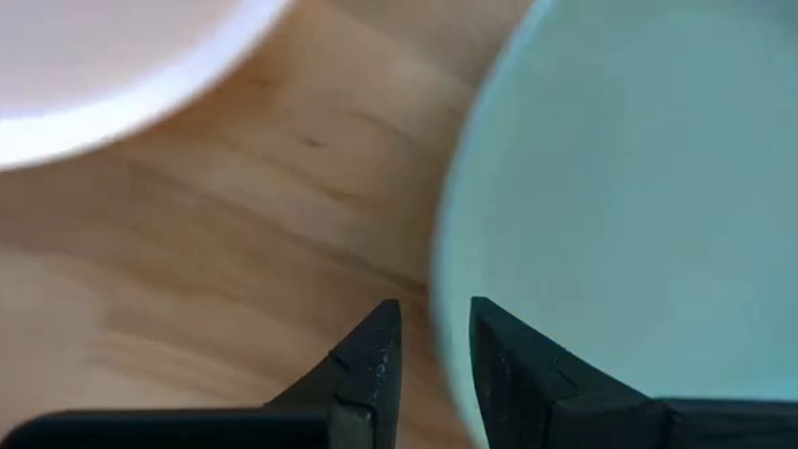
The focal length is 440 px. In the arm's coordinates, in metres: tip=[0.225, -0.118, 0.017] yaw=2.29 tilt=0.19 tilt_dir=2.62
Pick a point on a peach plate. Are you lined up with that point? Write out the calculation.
Peach plate: pixel (79, 54)
Going straight down, the gripper lands at: (410, 270)
Gap right in the image ≈ -0.081 m
Gap up in the image ≈ 0.062 m
Image right, in the arm's axes = (cos(yaw), sin(yaw)) = (cos(2.29), sin(2.29)) = (-0.659, 0.752)
Image up, in the arm's axes = (-sin(yaw), cos(yaw)) = (-0.752, -0.659)
Move = gap right × image right + gap up × image up = -0.081 × (-0.659, 0.752) + 0.062 × (-0.752, -0.659) = (0.007, -0.102) m
Target = tip + move = (0.225, -0.118) + (0.007, -0.102) = (0.232, -0.220) m
Length of the move = √(0.007² + (-0.102)²) = 0.102 m
Lined up (within 0.02 m)? 0.102 ≥ 0.02, so no
